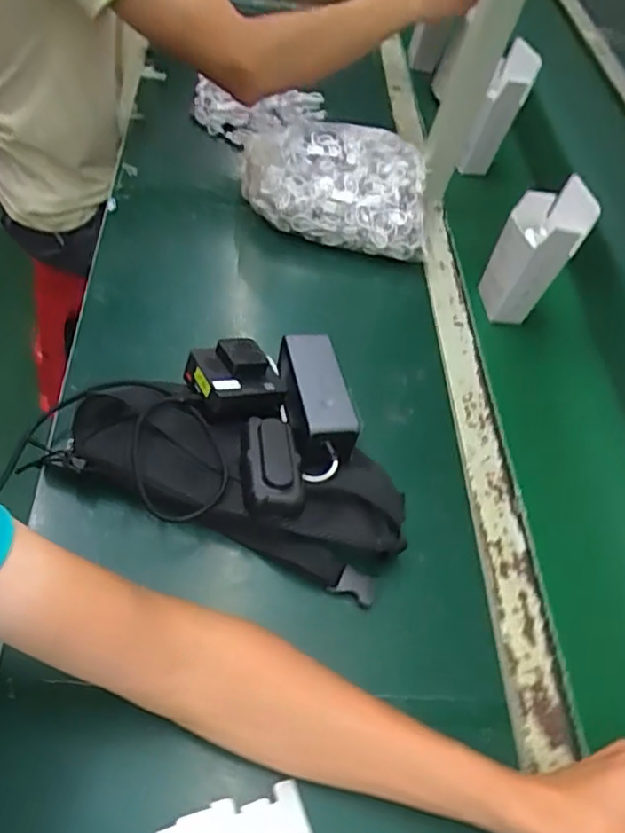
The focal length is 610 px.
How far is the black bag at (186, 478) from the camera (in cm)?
54.5
